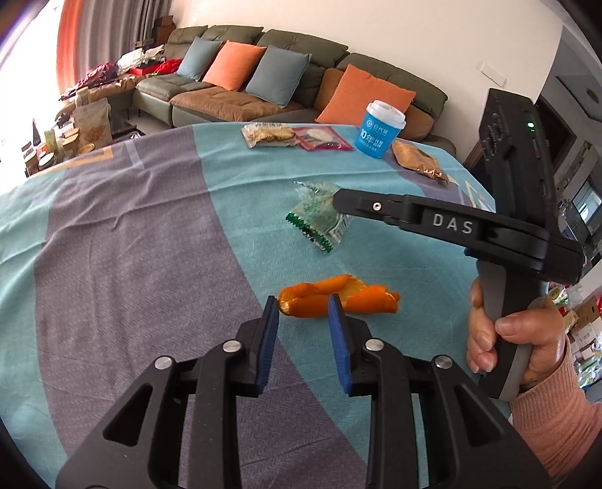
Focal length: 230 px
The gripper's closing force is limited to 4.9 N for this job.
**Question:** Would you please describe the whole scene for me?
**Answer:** A dark gripper's jaws reach over a surface covered with a teal and grey cloth, where an orange object, several small packages and a blue and white cup are lying or standing. On the right, a hand holds a black device marked DAS. Behind the surface there is a long sofa with orange and blue-grey cushions, along with curtains and a pile of clothes.

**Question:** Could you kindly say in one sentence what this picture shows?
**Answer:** It shows a gripper above a cloth-covered surface with an orange object, small packages and a cup, while a hand holds a black device and a sofa stands in the background.

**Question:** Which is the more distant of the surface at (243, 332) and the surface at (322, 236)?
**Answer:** surface at (322, 236)

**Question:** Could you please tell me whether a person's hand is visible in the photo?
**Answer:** Yes, on the right.

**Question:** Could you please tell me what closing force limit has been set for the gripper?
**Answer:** 4.9 N

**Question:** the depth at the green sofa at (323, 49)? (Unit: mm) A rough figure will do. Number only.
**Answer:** 1119

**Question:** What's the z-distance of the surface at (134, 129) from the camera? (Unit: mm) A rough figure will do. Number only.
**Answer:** 725

